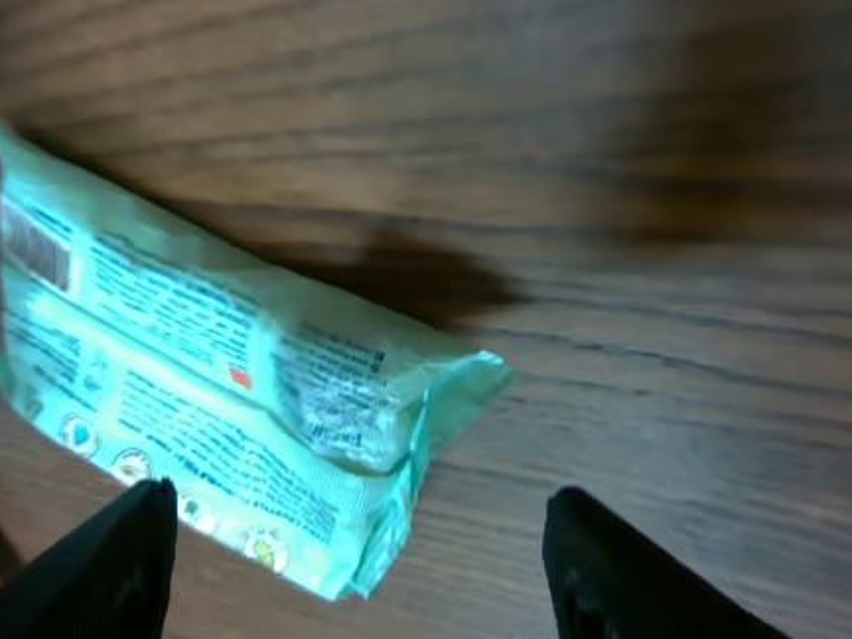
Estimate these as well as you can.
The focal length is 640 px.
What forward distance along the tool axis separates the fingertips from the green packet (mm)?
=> 45 millimetres.
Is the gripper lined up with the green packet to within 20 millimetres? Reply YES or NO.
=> NO.
